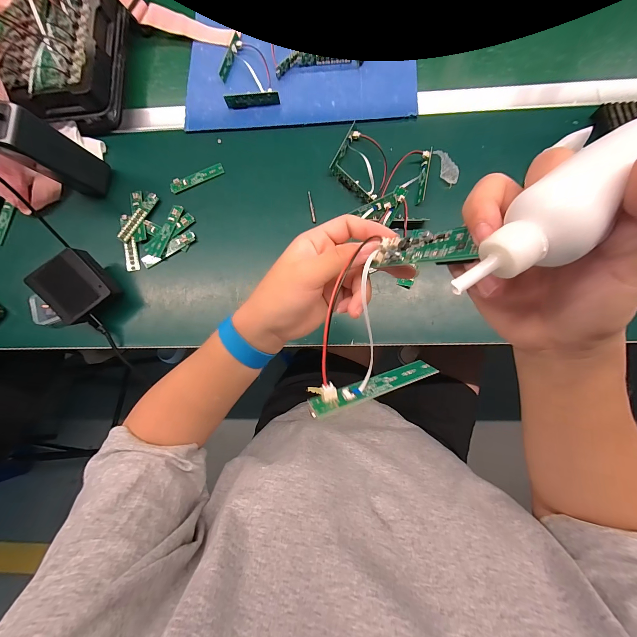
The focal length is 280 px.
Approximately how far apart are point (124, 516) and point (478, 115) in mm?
613

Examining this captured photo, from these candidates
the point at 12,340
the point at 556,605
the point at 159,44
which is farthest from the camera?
the point at 159,44

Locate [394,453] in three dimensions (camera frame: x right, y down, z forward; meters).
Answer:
(0.091, 0.161, 0.330)

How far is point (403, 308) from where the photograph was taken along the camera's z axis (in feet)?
1.25

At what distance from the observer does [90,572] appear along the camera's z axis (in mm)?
170

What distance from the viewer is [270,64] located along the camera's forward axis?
1.430 ft

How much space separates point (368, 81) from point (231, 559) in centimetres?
60.2

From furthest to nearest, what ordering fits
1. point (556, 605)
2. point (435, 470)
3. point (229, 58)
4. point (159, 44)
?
point (159, 44) > point (229, 58) > point (435, 470) > point (556, 605)

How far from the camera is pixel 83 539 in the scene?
18.4 centimetres

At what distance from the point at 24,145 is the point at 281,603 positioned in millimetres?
516

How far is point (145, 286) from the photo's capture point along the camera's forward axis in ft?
1.34

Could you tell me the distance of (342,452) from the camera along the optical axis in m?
0.31

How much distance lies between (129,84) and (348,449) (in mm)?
699

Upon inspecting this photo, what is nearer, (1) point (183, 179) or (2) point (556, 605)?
(2) point (556, 605)

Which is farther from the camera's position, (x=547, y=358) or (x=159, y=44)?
(x=159, y=44)

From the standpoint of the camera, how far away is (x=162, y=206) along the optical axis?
422mm

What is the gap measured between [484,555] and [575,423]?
0.389 ft

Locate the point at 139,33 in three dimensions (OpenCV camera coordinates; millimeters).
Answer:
(-317, -504, 491)

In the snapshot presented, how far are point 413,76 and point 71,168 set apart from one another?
0.51 meters

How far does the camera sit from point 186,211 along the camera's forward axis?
0.42 m

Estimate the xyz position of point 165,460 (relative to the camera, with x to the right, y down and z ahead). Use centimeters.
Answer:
(-13.5, 12.5, 24.5)

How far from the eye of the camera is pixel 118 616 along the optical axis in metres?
0.16
